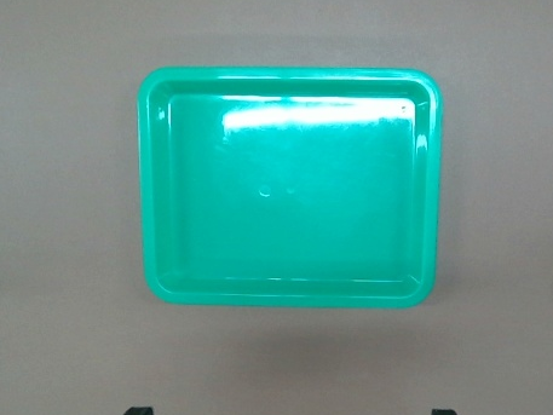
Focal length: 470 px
[request] how wide would u say the green tray is
[reply] roughly 32.7 cm
[request] What depth would a depth sensor at the camera report for the green tray?
[reply] Looks like 54.4 cm.
